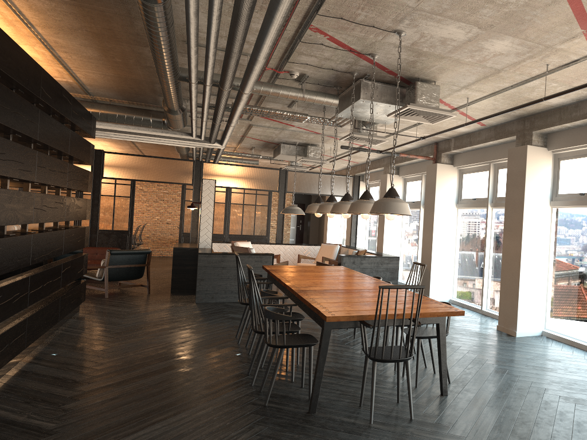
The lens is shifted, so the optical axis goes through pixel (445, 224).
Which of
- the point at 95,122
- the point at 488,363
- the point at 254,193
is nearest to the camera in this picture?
the point at 488,363

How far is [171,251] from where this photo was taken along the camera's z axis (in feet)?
50.6

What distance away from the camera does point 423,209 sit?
10750 millimetres

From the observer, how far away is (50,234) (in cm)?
497

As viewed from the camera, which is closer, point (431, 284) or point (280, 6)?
point (280, 6)

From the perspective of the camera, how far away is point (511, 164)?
6.93m

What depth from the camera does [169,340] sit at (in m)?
5.48

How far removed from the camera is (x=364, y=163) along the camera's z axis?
43.7 ft

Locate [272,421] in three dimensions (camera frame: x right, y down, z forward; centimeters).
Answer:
(-124, 143, 346)

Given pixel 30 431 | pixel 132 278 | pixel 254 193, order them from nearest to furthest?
1. pixel 30 431
2. pixel 132 278
3. pixel 254 193

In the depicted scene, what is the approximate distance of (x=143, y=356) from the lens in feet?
15.8

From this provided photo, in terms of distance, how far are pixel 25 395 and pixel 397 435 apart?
294 cm

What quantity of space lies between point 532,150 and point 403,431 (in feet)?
14.4

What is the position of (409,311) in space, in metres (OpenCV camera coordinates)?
(-0.28, 0.69, 3.80)

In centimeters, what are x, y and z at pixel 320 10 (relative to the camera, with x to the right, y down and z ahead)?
(-96, -166, 369)

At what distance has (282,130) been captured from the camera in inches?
350

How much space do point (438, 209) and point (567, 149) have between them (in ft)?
10.6

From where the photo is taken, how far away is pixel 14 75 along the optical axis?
3.76 metres

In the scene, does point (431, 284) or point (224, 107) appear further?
point (431, 284)

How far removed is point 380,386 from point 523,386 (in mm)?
1343

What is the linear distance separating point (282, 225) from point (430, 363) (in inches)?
334

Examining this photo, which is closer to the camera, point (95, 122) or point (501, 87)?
point (501, 87)

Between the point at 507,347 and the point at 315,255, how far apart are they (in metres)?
7.36
